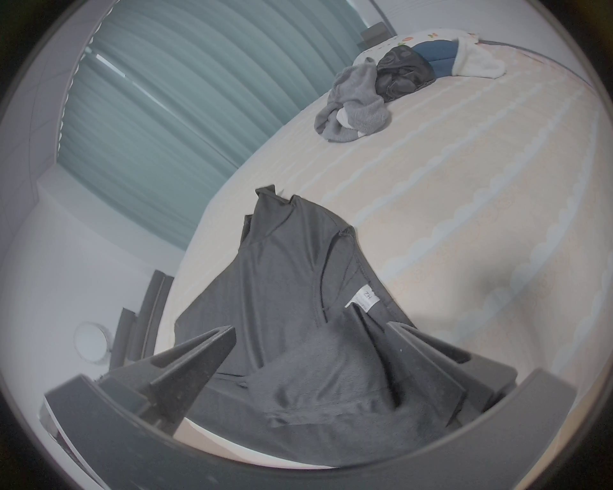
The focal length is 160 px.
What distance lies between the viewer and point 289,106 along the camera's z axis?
111.4cm

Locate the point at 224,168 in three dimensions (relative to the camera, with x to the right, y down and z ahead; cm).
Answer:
(-79.7, -75.4, 143.5)

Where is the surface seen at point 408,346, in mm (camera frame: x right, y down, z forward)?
(49, 48, 63)

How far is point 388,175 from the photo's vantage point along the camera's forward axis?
0.654 feet

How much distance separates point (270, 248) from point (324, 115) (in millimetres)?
378

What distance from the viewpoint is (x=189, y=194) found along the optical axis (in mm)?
1581

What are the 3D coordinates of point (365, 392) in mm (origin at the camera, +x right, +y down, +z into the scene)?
(45, 111, 95)

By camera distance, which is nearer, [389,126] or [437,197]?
[437,197]

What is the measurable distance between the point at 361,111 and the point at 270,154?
0.558 m

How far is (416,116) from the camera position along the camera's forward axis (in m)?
0.214

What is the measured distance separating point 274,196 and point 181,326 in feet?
1.603

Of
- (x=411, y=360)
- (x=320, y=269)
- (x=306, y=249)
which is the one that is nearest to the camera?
(x=411, y=360)

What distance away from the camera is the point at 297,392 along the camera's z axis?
0.130 metres

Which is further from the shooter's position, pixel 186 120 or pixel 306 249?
pixel 186 120

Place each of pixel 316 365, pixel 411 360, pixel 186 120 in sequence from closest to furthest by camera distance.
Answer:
pixel 411 360
pixel 316 365
pixel 186 120

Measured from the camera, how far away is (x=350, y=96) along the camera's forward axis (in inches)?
10.14

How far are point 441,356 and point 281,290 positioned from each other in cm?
19.5

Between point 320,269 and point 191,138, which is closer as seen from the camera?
point 320,269

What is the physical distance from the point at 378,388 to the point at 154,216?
263.2 centimetres

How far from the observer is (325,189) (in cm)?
27.0

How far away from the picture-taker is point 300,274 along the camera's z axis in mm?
212

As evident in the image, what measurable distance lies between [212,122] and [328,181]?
1.515m

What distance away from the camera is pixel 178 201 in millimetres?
1617
